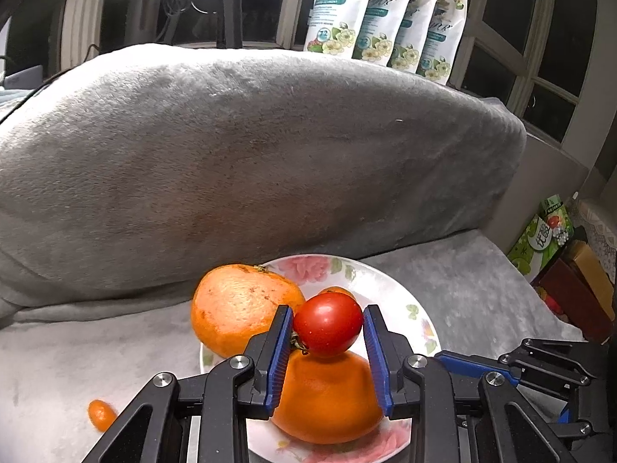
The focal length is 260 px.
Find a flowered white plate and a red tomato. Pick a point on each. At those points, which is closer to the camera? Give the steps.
Flowered white plate: pixel (378, 279), depth ≈ 23.4 cm
Red tomato: pixel (328, 323), depth ≈ 11.0 cm
Compare the depths: 11.0 < 23.4
Answer: red tomato
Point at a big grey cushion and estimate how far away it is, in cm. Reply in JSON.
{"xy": [249, 154], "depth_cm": 14.9}
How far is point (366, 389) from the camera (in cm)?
12.7
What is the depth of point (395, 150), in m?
0.21
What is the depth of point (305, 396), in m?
0.12
